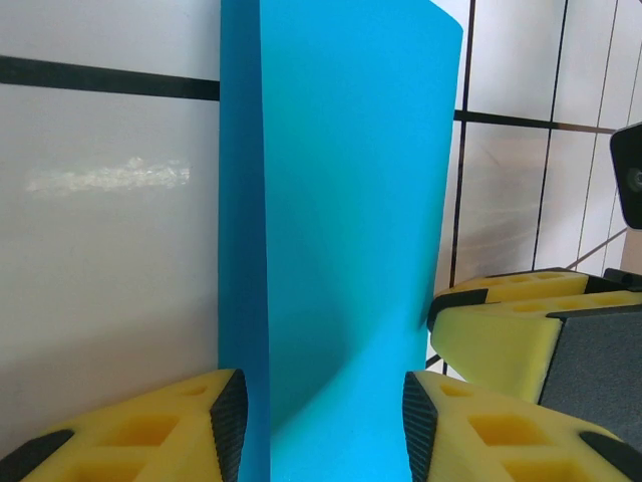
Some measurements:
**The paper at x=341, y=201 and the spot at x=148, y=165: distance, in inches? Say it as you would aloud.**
Two inches.

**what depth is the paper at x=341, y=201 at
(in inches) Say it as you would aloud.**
Four inches.

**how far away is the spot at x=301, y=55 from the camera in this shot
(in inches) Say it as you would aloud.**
Four inches.

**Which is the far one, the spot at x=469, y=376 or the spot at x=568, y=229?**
The spot at x=568, y=229.

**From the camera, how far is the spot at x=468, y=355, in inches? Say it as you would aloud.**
Five inches.

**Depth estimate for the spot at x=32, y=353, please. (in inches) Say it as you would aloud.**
Three inches.

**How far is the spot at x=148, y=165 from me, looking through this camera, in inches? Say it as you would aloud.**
Three inches.

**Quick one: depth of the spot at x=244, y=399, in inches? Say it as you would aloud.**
Four inches.

